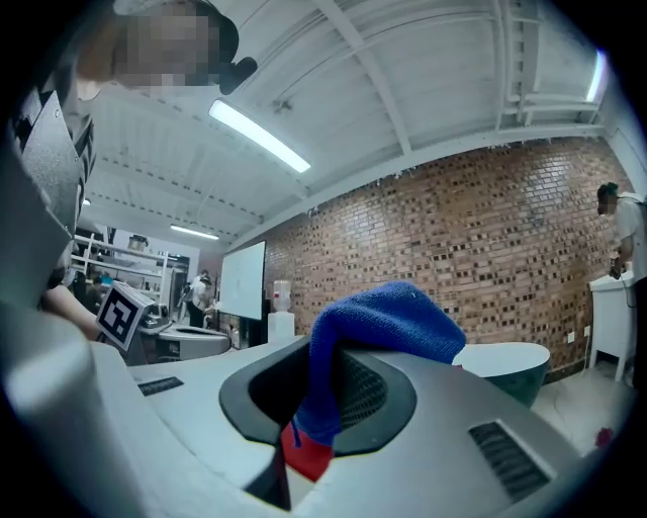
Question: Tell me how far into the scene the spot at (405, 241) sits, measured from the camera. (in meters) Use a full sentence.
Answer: The distance between the lens and the spot at (405, 241) is 1.8 meters.

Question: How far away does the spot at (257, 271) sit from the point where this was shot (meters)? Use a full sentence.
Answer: The range from the camera to the spot at (257, 271) is 2.0 meters.

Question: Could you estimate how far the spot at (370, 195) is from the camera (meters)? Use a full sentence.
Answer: The spot at (370, 195) has a depth from the camera of 2.2 meters.

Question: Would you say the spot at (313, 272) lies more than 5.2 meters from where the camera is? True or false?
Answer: False

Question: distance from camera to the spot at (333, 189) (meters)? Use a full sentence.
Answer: Seen from the camera, the spot at (333, 189) lies at a depth of 2.7 meters.

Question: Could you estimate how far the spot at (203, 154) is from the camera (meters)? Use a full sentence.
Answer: The depth of the spot at (203, 154) is 2.0 meters.

